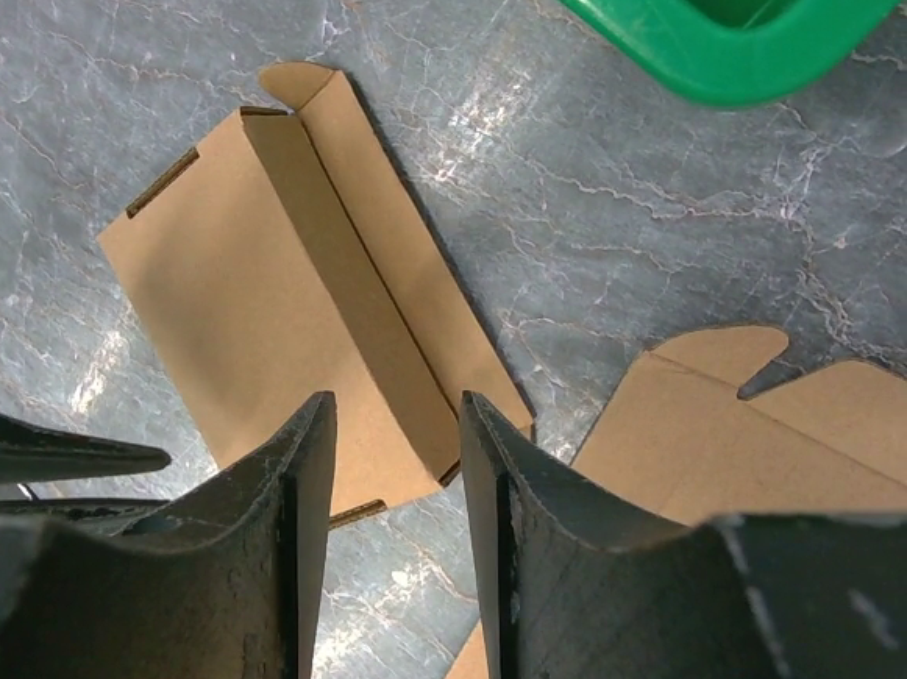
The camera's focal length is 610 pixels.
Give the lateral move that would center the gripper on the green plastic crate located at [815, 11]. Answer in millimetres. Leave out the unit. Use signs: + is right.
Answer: 66
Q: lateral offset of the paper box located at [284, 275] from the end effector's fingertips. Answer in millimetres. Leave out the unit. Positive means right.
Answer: -34
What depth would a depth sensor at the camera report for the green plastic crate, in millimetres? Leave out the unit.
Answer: 94
